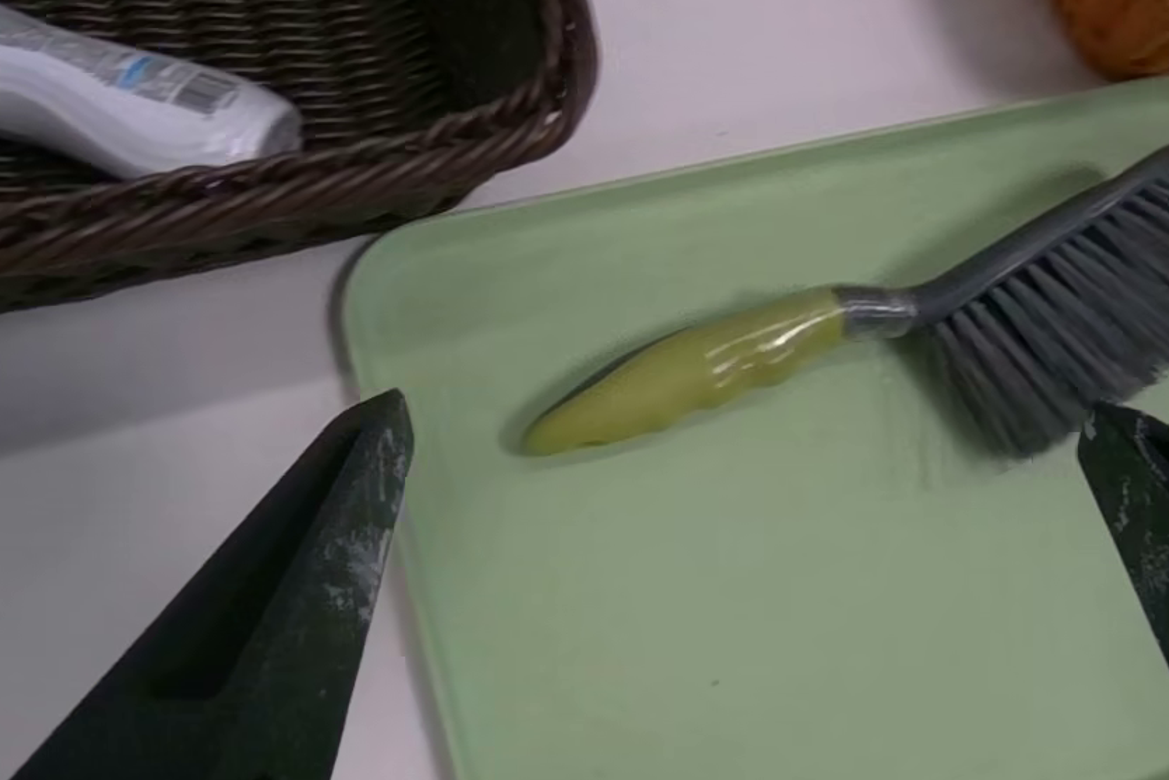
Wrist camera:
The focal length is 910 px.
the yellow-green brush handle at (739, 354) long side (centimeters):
11.6
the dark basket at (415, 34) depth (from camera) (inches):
13.0
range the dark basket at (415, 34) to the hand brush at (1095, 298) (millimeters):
263
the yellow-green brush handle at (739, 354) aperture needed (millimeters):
26
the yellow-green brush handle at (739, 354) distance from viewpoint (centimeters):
30.5
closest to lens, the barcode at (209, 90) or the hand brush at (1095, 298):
barcode
